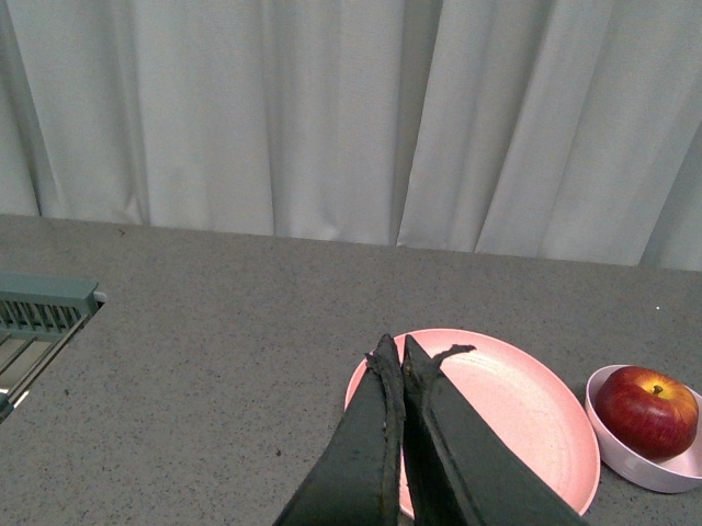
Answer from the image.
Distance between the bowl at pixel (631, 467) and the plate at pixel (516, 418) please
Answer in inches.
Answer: 3.9 inches.
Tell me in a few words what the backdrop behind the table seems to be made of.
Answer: Pale grey fabric
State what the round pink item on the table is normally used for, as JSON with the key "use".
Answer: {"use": "serving or holding food"}
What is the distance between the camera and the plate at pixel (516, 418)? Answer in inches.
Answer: 16.9 inches.
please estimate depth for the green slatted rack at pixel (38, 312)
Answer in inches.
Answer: 22.9 inches.
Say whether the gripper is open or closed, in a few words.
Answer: Closed, or nearly so
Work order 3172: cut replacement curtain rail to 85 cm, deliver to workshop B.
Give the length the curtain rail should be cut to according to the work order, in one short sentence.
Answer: The curtain rail should be cut to 85 cm.
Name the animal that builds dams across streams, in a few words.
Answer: The beaver
